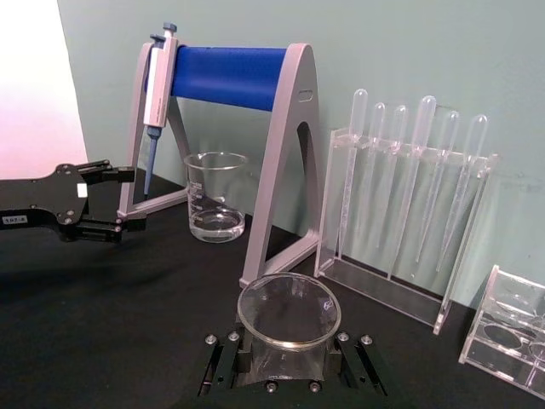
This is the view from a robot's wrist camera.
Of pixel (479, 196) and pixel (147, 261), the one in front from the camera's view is pixel (479, 196).
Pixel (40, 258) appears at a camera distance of 441 mm.
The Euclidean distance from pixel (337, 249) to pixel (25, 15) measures 920 mm.
